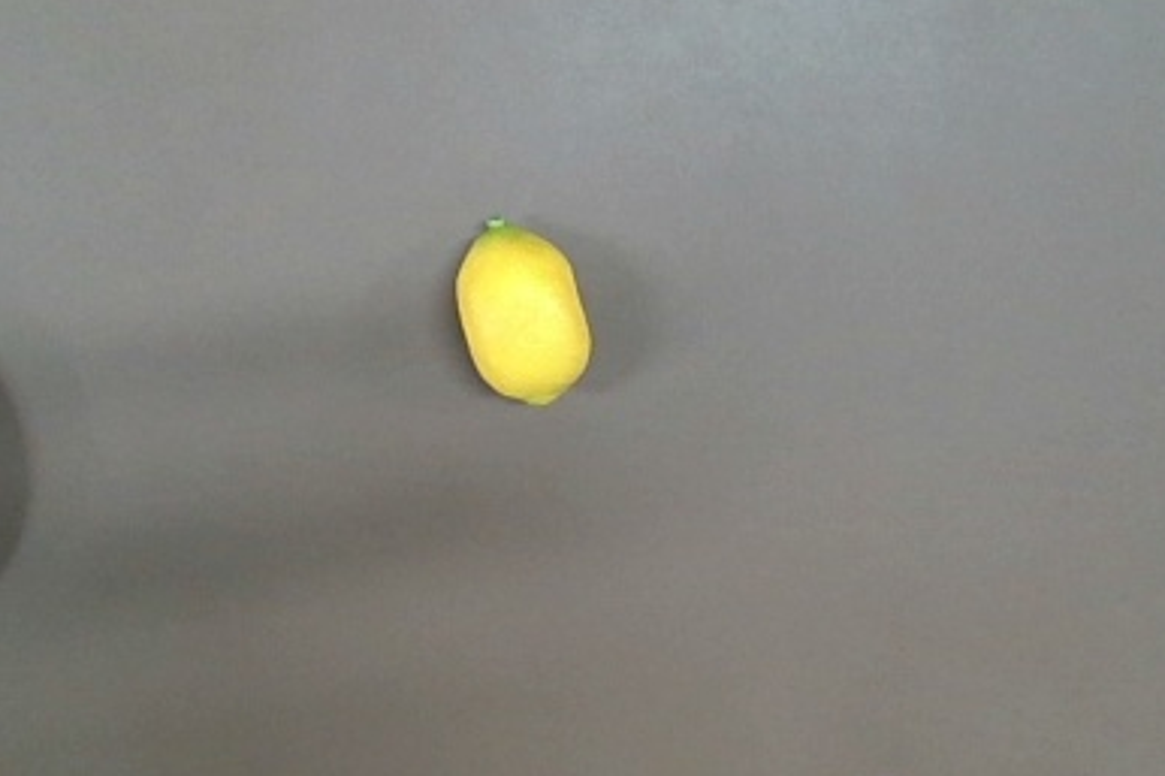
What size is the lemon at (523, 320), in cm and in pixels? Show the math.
Real size ≈ 9.1 cm
Edges: (497, 222), (546, 403)
Size in pixels = √((546 - 497)² + (403 - 222)²) = 188 px
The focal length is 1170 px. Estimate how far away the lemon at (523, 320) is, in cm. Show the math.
Distance from the camera = focal length · real size / size in pixels = 1170 · 9.1 / 188 = 56.6 cm
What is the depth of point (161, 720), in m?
0.655
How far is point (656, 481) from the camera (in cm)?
62.6
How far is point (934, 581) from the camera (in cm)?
63.7
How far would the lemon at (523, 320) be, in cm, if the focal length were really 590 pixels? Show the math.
Distance from the camera = focal length · real size / size in pixels = 590 · 9.1 / 188 = 28.6 cm
